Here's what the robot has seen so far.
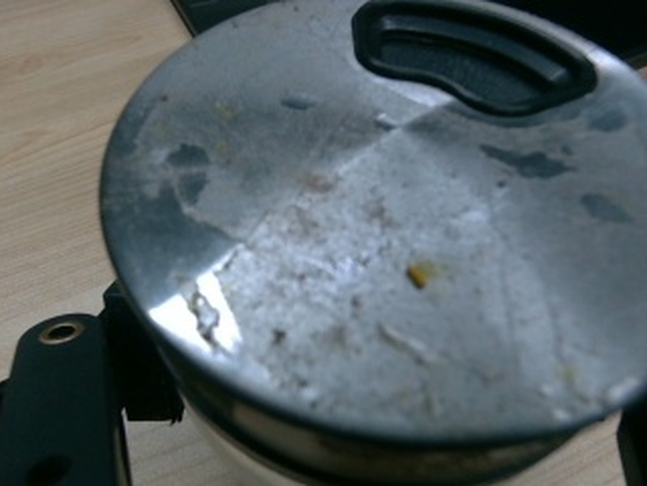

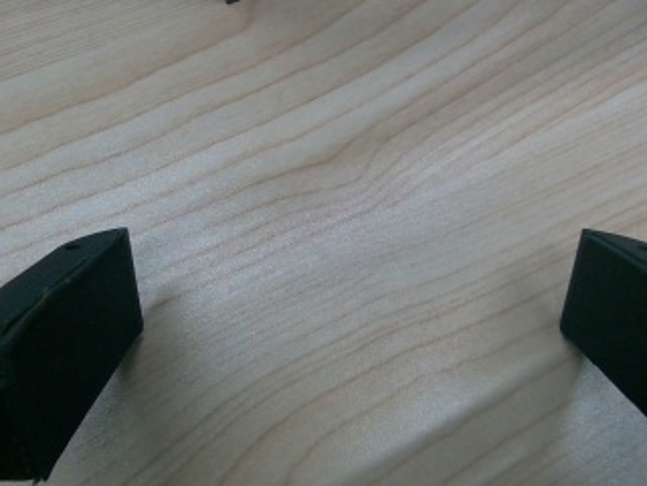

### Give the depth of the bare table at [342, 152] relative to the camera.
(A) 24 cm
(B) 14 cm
(B) 14 cm

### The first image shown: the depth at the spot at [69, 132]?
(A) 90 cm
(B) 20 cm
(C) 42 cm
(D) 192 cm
(B) 20 cm

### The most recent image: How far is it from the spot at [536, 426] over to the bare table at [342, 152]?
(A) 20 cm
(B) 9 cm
(B) 9 cm

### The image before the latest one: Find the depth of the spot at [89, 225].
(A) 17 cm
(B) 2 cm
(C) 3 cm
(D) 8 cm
(A) 17 cm

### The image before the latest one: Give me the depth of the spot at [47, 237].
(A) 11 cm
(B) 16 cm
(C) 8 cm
(B) 16 cm

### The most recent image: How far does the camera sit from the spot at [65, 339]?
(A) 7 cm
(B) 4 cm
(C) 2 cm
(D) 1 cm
(A) 7 cm

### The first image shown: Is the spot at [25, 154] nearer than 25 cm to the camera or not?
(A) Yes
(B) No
(A) Yes

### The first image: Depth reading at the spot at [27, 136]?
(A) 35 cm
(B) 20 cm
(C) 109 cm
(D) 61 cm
(B) 20 cm

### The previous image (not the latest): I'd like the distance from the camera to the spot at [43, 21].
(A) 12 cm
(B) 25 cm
(B) 25 cm

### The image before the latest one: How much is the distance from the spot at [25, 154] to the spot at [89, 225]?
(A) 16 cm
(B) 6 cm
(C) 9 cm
(B) 6 cm

